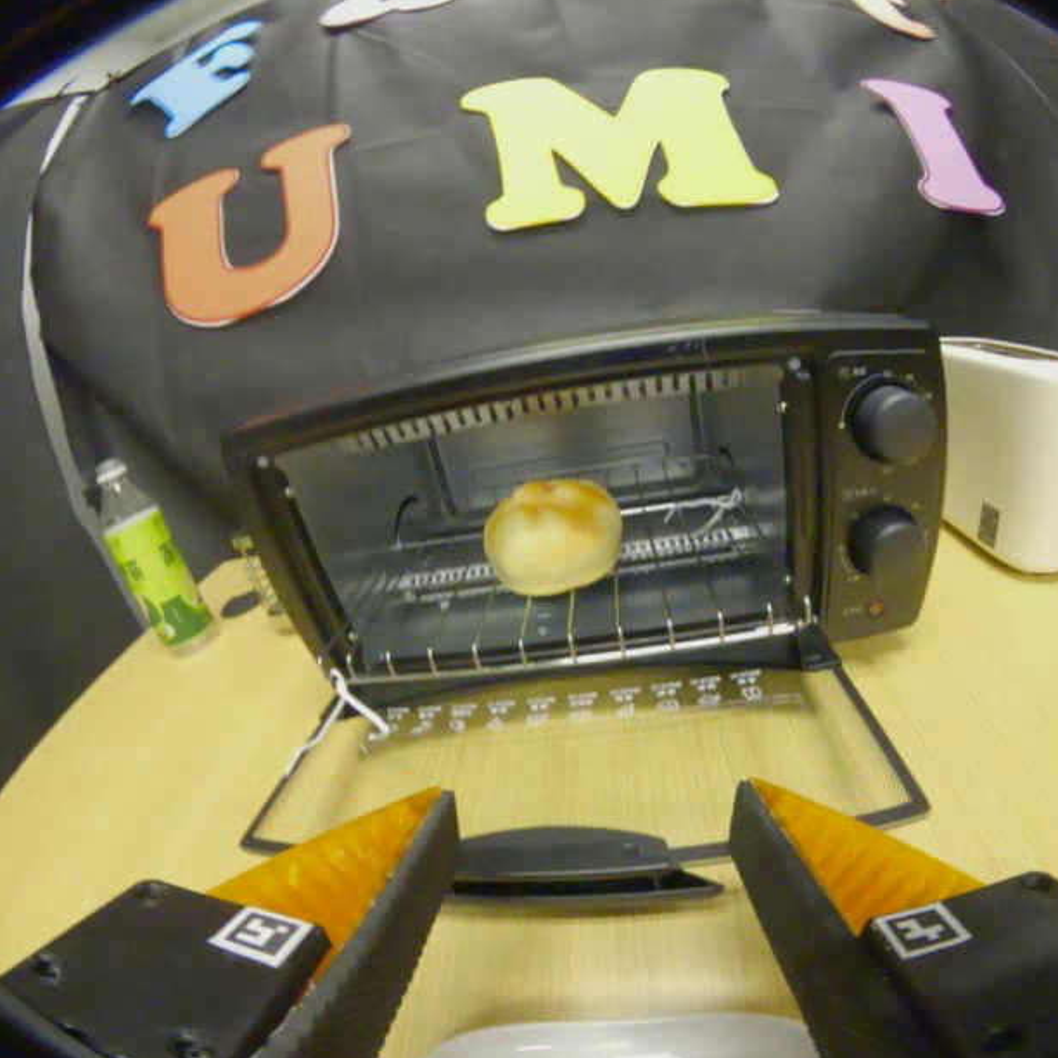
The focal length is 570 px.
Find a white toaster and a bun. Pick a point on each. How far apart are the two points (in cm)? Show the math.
White toaster: at (1043, 405), depth ≈ 24.3 cm
Bun: at (552, 526), depth ≈ 25.3 cm
Gap in the image plane ≈ 30.6 cm
Depth gap = 25.3 - 24.3 = 1.0 cm
Straight-line distance = √(gap in the image plane² + depth gap²) = √(30.6² + 1.0²) = 30.6 cm
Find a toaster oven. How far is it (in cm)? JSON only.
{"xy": [790, 526], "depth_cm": 25.1}
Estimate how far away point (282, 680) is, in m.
0.368
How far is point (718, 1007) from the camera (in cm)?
13.6
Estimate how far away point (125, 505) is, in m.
0.354
